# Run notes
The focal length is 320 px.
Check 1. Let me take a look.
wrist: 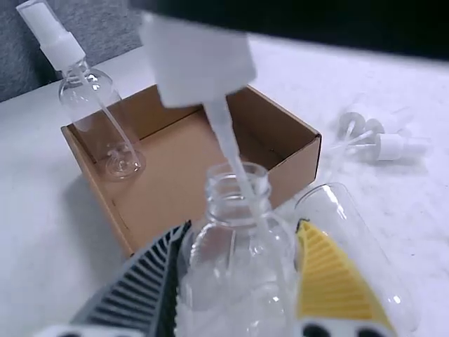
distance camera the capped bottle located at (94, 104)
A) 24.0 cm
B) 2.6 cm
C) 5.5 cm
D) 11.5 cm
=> A)
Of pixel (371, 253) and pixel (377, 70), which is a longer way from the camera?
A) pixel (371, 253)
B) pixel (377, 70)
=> B)
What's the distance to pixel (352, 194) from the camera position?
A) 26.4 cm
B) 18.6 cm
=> A)
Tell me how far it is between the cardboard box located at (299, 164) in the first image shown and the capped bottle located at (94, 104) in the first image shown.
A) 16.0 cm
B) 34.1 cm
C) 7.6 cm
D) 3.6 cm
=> A)
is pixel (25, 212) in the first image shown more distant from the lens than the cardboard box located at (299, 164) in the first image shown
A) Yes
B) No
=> A)
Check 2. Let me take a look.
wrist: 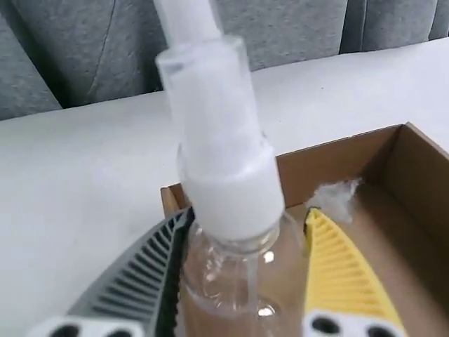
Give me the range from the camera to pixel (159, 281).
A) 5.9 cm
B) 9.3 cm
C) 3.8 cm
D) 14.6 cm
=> B)
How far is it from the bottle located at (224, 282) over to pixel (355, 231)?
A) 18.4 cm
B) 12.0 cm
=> B)
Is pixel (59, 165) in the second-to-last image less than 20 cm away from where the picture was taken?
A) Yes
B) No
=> B)
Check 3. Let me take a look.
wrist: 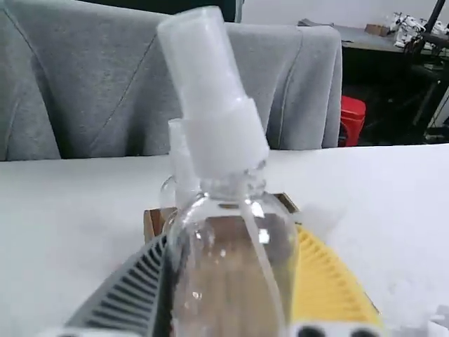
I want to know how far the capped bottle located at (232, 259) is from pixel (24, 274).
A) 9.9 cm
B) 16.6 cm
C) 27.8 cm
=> C)
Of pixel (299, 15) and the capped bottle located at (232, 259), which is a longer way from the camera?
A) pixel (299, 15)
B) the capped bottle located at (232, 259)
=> A)
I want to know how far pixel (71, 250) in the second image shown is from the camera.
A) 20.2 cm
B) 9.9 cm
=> A)
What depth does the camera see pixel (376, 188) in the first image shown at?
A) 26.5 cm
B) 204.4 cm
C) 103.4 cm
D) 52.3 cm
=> A)
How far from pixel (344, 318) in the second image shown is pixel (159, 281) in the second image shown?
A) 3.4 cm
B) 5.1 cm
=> B)
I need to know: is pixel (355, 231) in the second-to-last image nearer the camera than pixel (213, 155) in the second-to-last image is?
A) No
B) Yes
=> A)
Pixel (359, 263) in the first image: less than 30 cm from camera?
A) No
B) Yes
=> B)
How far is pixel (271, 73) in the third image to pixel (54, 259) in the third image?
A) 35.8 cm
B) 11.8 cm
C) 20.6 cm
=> A)
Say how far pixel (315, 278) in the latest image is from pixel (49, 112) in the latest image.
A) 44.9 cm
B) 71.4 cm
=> A)
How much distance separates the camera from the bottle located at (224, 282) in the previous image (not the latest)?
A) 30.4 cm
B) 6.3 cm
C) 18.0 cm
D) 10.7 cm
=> D)
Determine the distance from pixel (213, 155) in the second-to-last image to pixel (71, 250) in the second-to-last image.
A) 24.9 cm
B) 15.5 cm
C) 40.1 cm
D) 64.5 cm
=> B)
